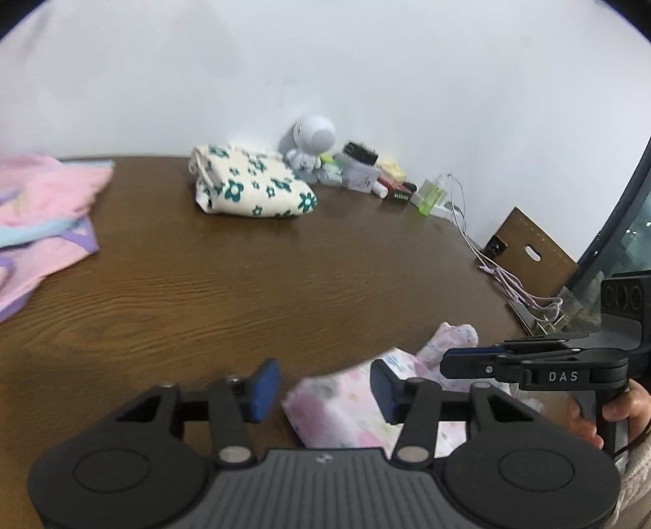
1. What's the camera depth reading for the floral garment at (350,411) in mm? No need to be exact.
170
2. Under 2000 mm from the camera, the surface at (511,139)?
yes
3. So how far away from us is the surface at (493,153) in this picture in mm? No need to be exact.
1069
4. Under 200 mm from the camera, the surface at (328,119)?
no
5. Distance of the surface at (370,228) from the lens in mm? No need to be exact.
518
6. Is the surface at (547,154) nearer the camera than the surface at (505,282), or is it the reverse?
surface at (505,282)
